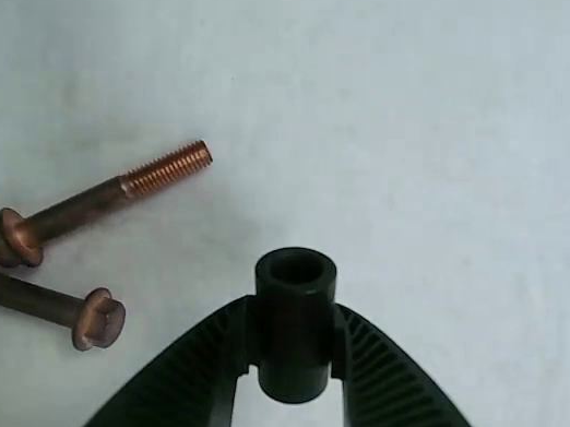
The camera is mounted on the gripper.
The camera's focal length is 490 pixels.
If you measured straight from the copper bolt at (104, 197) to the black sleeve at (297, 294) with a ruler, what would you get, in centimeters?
8.2 cm
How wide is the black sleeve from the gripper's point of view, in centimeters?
2.1 cm
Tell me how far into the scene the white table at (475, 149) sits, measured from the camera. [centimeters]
17.1 cm
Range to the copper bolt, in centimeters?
15.9 cm
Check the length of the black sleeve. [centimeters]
4.2 cm
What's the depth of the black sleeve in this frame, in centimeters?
11.6 cm
